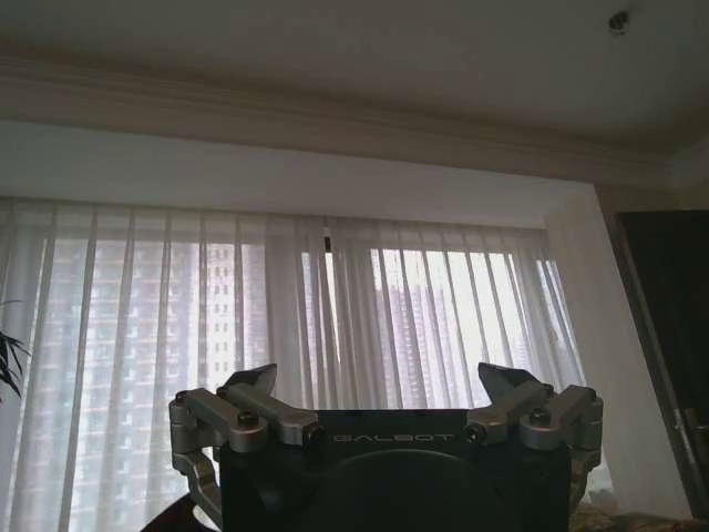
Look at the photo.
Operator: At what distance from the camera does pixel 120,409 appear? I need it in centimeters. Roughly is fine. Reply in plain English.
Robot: In this image, the depth of pixel 120,409 is roughly 206 cm.
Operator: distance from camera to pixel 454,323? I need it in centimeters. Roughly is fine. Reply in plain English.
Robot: In this image, the depth of pixel 454,323 is roughly 285 cm.
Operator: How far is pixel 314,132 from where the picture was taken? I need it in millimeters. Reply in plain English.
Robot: Pixel 314,132 sits 1884 mm from the camera.
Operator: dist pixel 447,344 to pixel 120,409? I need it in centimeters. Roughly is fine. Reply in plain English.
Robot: The distance from pixel 447,344 to pixel 120,409 is 185 cm.
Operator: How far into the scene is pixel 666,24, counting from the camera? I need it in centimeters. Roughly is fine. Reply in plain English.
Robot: From the lens, pixel 666,24 is about 167 cm away.
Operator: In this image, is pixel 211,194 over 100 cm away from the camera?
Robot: yes
